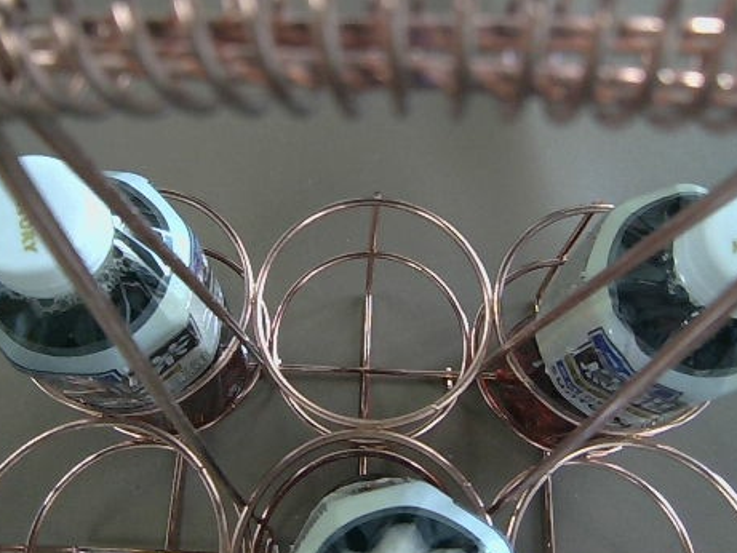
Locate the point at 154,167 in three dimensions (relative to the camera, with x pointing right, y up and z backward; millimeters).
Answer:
(-120, 61, -412)

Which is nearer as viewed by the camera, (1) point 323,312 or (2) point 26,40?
(2) point 26,40

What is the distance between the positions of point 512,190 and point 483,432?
0.14 metres

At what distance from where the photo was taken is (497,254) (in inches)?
15.80

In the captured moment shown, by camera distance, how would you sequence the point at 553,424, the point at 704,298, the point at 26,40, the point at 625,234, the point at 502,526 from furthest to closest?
the point at 502,526 → the point at 553,424 → the point at 625,234 → the point at 704,298 → the point at 26,40

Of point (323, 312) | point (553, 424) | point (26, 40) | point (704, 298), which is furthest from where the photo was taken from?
point (323, 312)

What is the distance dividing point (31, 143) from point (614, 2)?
411 millimetres

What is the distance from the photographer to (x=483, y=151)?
0.42 m

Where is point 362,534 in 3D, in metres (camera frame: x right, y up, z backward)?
(-0.002, -0.065, -0.189)

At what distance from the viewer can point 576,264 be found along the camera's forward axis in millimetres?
234

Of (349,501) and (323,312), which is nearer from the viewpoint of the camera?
(349,501)

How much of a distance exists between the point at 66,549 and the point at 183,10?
1.099ft

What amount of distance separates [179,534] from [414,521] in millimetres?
196

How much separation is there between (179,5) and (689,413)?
0.768 feet

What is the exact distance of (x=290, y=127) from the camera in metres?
0.42

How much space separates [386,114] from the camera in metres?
0.43

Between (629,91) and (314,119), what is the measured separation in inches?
14.56

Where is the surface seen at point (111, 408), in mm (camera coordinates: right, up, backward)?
(-87, -45, -253)

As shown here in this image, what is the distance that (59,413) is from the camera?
365 millimetres

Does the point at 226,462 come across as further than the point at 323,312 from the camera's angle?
No

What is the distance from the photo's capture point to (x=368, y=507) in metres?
0.20

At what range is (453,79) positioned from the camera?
0.07 m

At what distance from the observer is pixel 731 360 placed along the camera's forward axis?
19.6 cm
